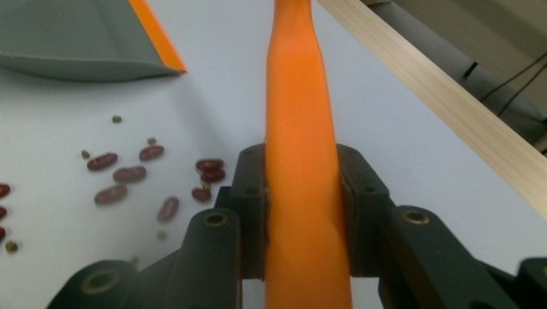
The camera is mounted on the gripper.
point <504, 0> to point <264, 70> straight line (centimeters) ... 118.8
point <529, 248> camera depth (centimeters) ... 20.2
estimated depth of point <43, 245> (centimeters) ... 14.5
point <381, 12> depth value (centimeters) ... 178.3
